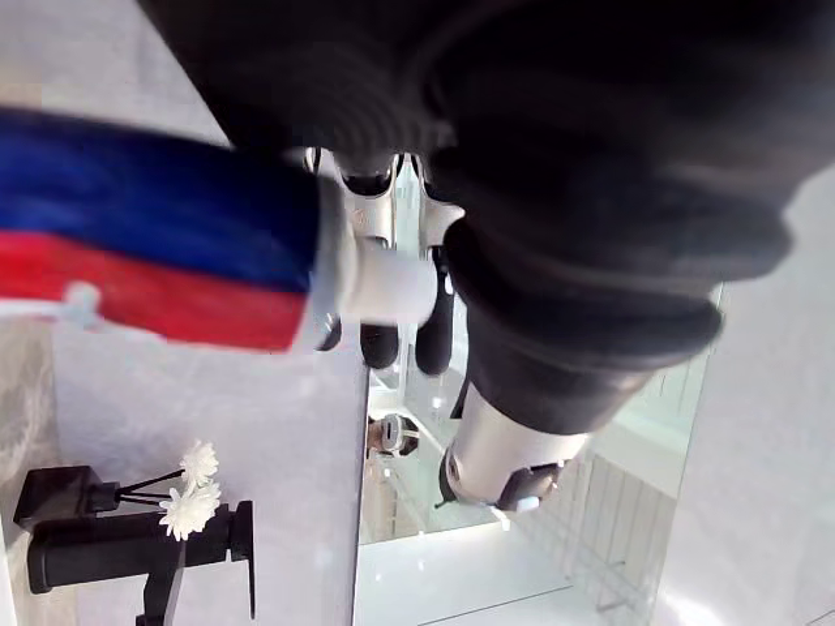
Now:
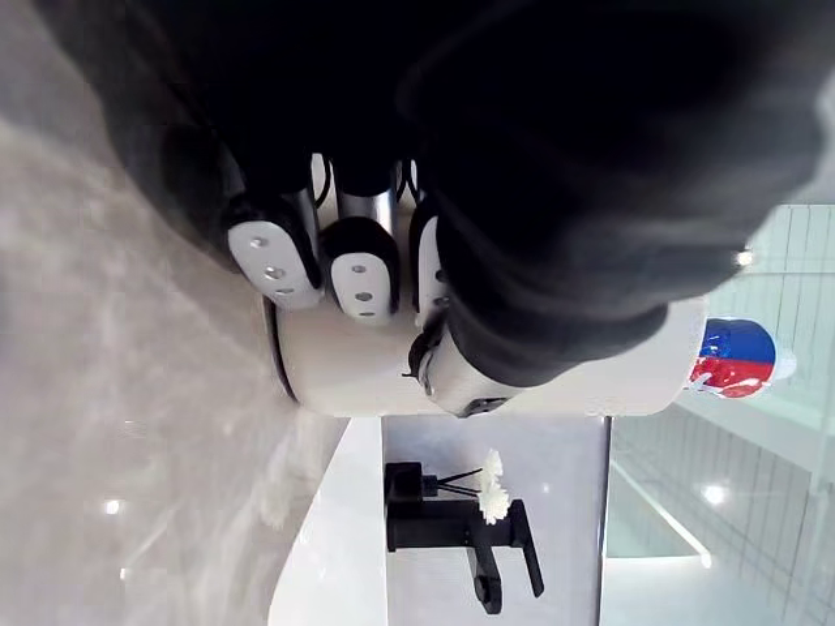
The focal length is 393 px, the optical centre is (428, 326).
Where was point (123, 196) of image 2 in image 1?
out of view
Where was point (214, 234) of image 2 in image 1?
out of view
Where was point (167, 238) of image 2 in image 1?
out of view
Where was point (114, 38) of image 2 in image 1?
out of view
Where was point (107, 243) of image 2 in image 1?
out of view
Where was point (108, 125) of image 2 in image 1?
out of view
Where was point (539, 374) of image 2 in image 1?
on the gripper
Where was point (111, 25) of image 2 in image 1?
out of view
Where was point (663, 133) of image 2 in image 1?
on the gripper
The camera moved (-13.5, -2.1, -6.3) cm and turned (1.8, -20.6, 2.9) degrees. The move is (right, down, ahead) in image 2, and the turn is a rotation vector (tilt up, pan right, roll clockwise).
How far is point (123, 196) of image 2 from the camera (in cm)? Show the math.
Match in image 1: out of view, so can't triangulate
Estimated depth ≈ 7.3 cm
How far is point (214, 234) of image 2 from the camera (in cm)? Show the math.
Match in image 1: out of view, so can't triangulate
Estimated depth ≈ 10.4 cm
